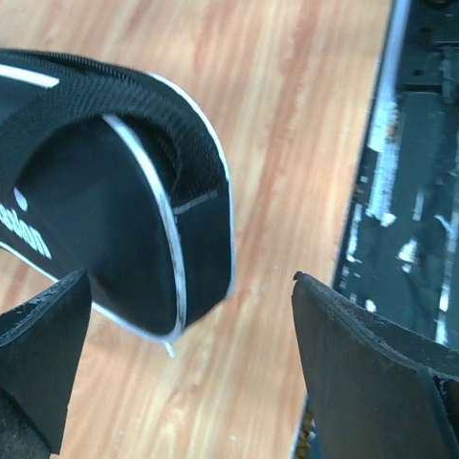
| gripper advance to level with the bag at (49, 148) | 4 cm. |
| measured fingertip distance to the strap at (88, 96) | 7 cm. |
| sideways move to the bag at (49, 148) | Left by 5 cm. |
